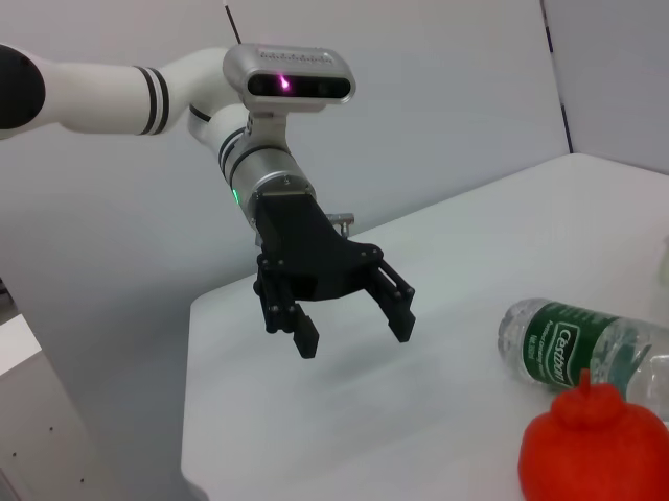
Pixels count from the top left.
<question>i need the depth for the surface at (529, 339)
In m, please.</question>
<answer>Approximately 0.450 metres.</answer>
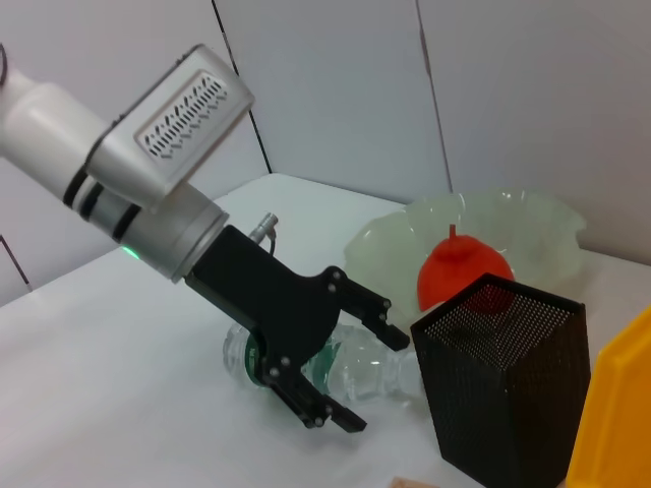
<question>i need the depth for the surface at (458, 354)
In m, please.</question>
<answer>Approximately 0.344 metres.</answer>
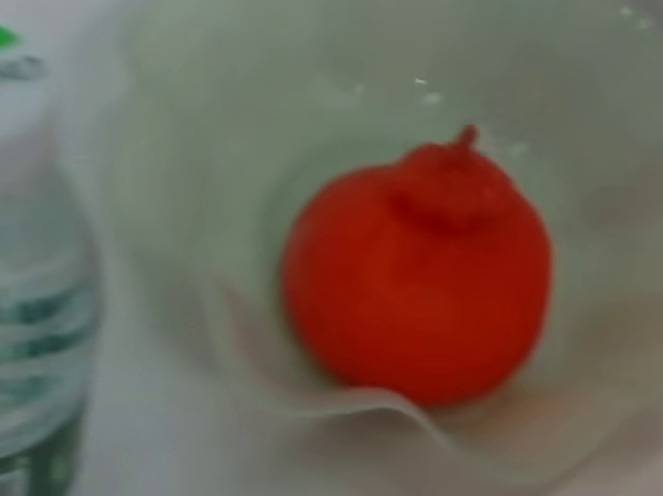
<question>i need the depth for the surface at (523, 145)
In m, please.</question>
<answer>Approximately 0.457 metres.</answer>
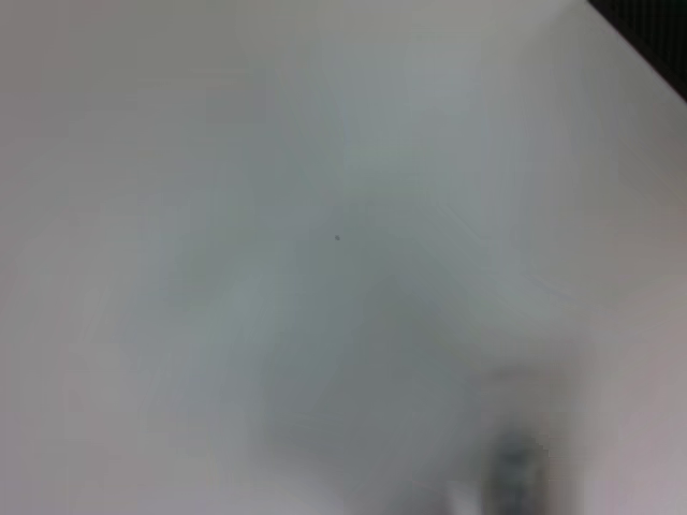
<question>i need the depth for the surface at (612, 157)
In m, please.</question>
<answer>Approximately 0.183 metres.</answer>
